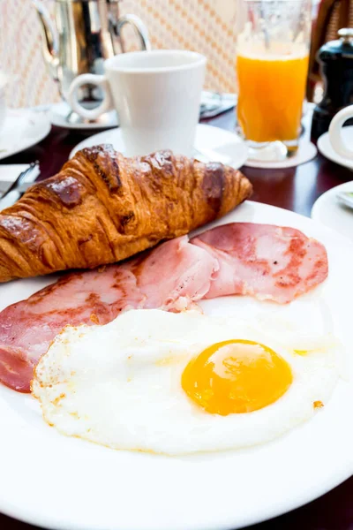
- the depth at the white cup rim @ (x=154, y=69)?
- 0.529 meters
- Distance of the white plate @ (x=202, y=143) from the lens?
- 0.592 meters
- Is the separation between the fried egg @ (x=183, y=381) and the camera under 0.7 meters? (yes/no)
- Yes
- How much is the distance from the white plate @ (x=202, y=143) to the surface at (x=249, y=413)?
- 0.296 meters
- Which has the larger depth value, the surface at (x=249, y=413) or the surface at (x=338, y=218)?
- The surface at (x=338, y=218)
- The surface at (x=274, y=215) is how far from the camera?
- 0.475 meters
